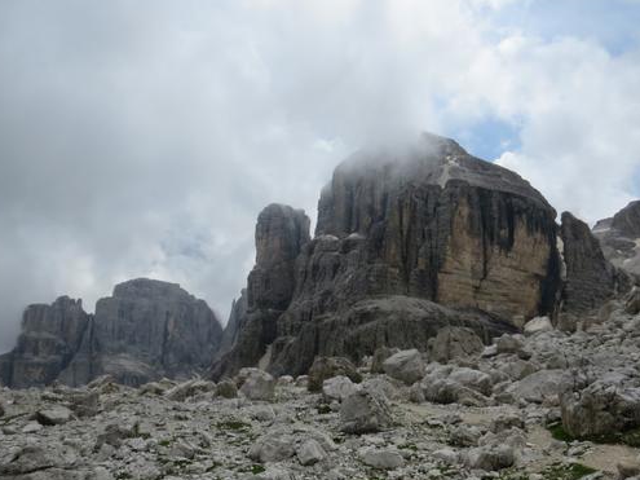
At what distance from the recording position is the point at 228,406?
102 feet

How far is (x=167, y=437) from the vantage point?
20.9m

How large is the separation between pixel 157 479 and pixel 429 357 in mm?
47223

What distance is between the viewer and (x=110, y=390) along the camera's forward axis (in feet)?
139

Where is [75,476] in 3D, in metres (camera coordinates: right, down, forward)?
(-6.77, 6.56, 15.81)

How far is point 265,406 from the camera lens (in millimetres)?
29301

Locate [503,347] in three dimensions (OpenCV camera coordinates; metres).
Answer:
(14.77, 8.69, 47.66)

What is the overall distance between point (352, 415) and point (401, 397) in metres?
9.39

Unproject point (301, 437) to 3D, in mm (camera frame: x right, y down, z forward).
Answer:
(-621, 6652, 19509)

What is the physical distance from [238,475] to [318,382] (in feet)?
68.8

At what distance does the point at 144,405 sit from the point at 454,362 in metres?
23.4

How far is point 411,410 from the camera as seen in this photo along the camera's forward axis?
26189 millimetres

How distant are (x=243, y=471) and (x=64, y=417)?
45.1ft

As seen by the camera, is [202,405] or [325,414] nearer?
[325,414]

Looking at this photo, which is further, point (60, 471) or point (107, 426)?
point (107, 426)

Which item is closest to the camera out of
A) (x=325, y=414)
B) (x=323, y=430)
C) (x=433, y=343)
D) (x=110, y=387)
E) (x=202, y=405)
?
(x=323, y=430)

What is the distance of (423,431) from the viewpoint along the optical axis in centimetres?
2126

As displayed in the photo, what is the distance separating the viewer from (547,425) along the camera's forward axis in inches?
795

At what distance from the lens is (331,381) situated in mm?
31942

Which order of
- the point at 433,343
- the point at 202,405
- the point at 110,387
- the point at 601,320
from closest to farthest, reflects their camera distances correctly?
the point at 202,405 < the point at 110,387 < the point at 601,320 < the point at 433,343

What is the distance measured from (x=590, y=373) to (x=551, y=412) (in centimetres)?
224

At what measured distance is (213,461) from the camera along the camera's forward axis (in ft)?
58.8
